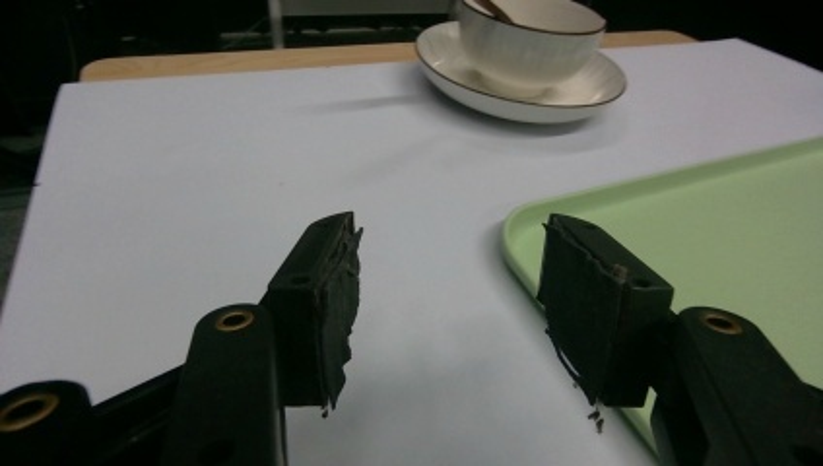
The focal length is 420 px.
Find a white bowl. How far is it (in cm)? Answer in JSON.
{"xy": [526, 53], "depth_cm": 30.5}
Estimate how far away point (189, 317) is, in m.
0.183
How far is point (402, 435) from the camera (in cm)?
15.7
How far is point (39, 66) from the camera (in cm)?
109.4
